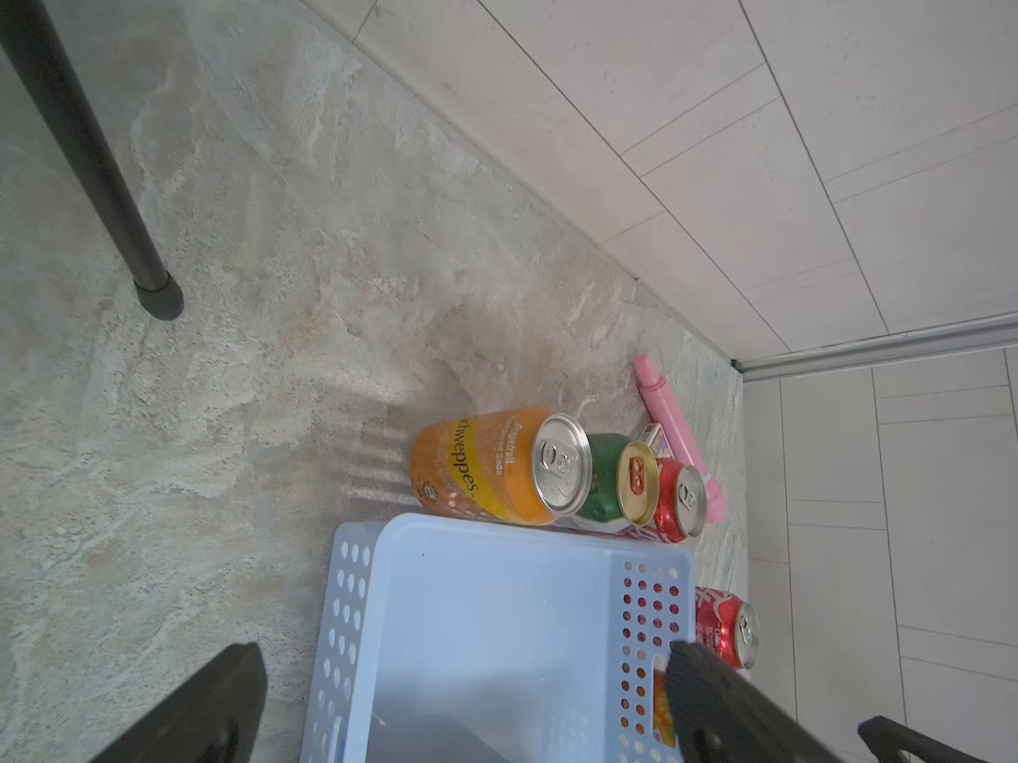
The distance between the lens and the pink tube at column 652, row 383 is 20 in.
